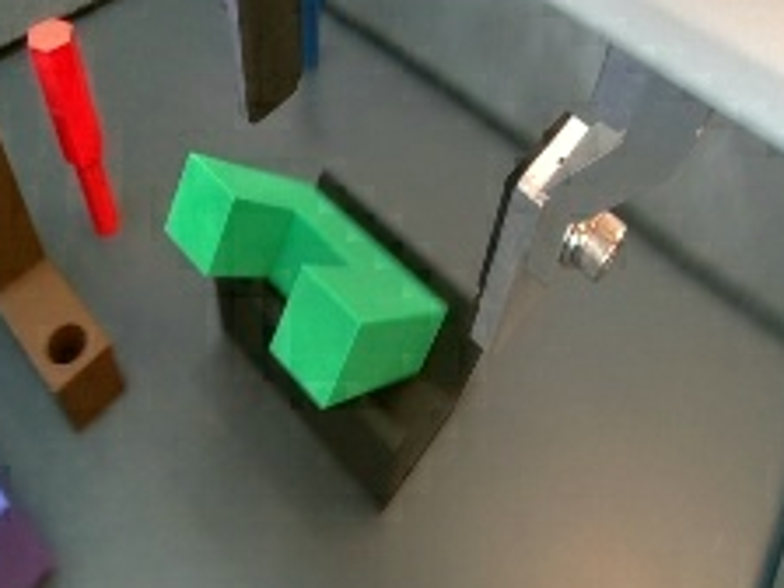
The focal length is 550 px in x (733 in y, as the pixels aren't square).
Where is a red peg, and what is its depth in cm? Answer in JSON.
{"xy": [54, 57], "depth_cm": 26.5}
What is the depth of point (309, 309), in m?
0.210
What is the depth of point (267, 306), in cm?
25.8
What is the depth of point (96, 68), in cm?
42.2
